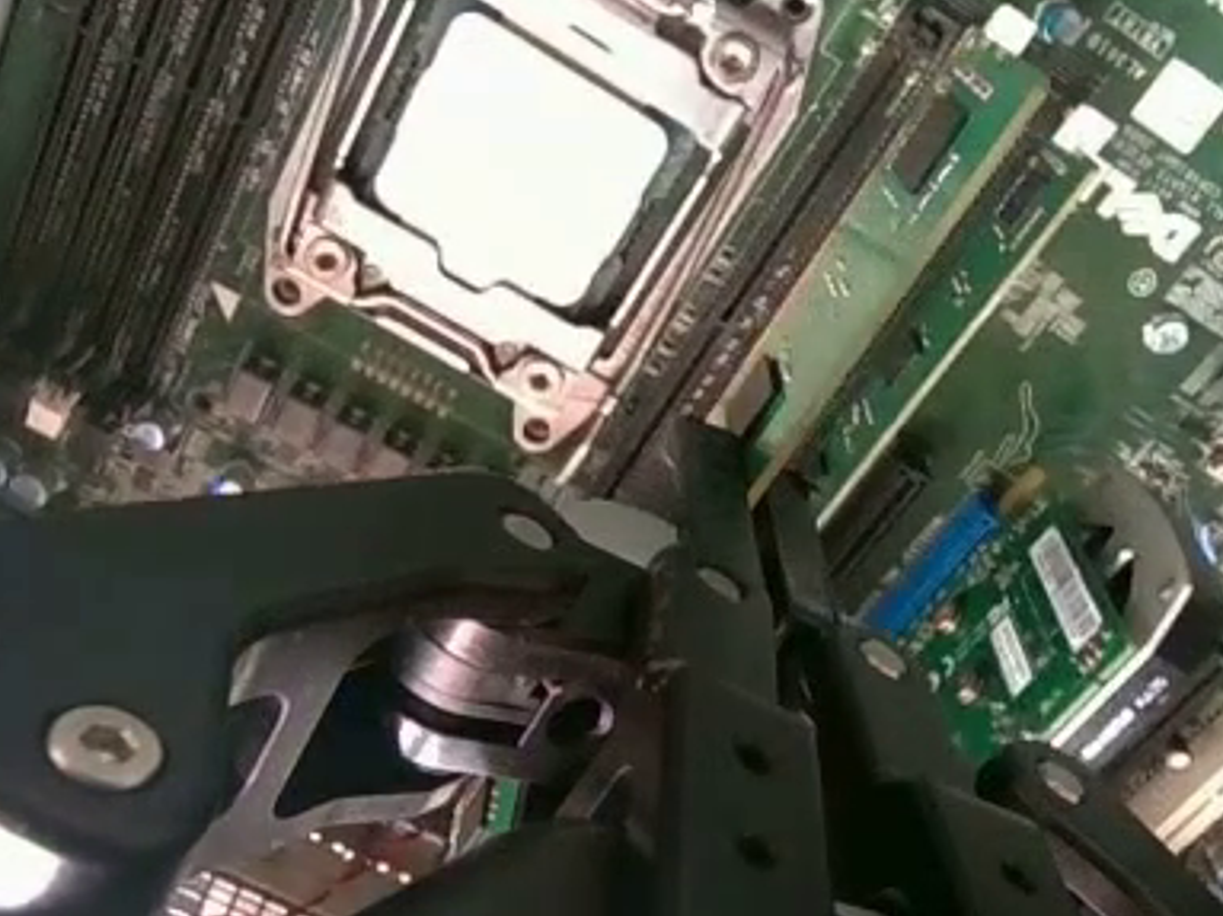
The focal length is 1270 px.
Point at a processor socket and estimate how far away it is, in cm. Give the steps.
Location: (547, 122)
Edges: (345, 33), (715, 247)
Size in the image = sqrt((715 - 345)**2 + (247 - 33)**2) = 427 px
Physical size ~ 7.5 cm
Distance from the camera = focal length * physical size / size in the image = 1270 * 7.5 / 427 = 22.3 cm
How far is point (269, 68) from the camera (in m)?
0.224
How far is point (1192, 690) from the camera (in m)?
0.271
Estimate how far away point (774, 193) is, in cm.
23.2
